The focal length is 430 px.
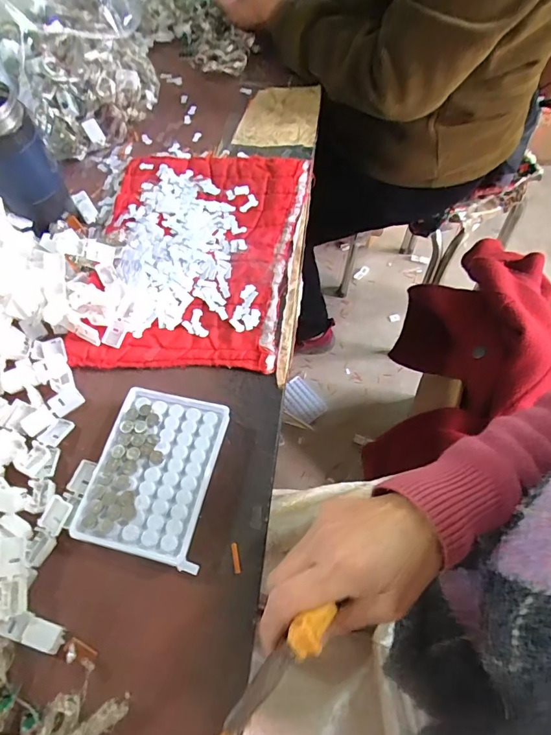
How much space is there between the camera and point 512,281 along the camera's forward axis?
2.084ft

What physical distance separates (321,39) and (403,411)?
0.863 m

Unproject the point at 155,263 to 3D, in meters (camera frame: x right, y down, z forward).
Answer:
(-0.133, -0.116, 0.483)

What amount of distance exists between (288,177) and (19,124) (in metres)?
0.290

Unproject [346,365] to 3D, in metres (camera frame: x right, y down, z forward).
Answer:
(0.205, -0.005, 1.252)

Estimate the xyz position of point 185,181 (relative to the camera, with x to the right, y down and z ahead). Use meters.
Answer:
(-0.113, -0.234, 0.548)

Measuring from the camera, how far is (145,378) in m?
0.422

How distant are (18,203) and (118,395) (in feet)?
0.802

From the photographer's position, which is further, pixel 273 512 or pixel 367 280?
pixel 367 280

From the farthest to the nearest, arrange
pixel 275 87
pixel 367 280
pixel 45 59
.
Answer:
pixel 367 280 → pixel 275 87 → pixel 45 59

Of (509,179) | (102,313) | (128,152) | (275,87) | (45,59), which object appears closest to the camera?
(102,313)

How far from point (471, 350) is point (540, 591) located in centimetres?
43.7

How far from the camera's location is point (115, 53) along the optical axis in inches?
22.18

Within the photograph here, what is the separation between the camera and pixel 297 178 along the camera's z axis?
537 millimetres

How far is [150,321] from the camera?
448 millimetres

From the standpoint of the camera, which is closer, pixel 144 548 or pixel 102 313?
pixel 144 548

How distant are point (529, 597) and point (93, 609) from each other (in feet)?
0.995

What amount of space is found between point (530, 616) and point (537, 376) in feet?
1.267

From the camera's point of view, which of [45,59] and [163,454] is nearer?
[163,454]

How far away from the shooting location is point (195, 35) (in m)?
0.714

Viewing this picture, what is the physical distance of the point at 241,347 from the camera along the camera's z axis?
43.0cm

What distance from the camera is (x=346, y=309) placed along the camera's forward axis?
4.333 feet

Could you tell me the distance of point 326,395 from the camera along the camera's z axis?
1185 mm
